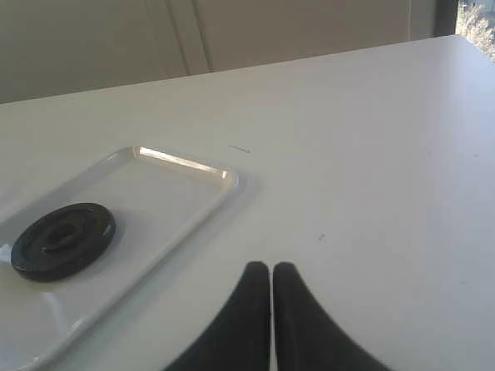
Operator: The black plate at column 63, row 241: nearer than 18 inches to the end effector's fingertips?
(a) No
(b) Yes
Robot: b
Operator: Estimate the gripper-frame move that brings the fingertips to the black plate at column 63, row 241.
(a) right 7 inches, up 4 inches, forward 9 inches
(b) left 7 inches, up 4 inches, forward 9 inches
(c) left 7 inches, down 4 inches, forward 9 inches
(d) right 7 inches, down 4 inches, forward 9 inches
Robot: c
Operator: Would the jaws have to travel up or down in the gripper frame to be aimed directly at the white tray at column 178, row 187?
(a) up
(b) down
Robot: b
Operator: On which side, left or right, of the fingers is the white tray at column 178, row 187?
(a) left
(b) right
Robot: a
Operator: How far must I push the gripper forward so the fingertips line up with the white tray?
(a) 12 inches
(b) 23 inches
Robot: a
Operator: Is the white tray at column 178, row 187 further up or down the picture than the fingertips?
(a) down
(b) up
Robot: b
